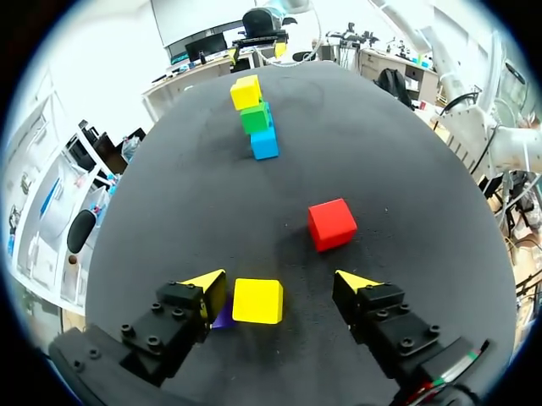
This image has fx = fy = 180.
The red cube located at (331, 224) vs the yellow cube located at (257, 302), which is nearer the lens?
yellow cube
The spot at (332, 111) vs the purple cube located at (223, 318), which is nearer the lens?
purple cube located at (223, 318)
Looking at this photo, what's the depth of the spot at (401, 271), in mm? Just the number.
124
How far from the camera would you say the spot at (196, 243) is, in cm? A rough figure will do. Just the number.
17
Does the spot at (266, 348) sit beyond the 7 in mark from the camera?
no
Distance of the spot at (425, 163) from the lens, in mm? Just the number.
192
